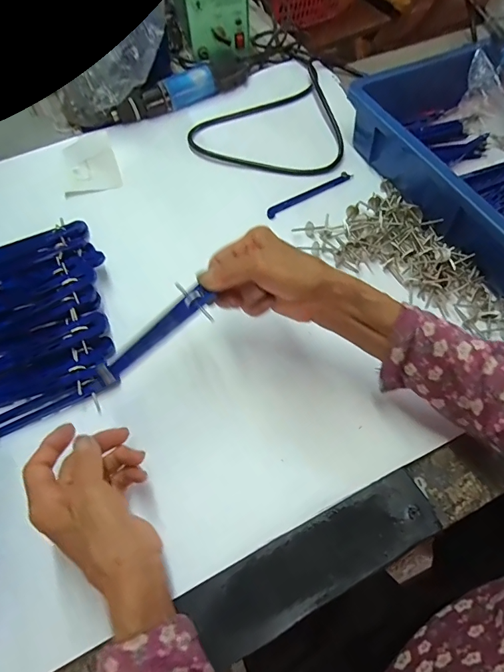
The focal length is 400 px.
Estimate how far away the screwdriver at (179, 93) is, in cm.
57.2
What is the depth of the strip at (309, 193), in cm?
49.6
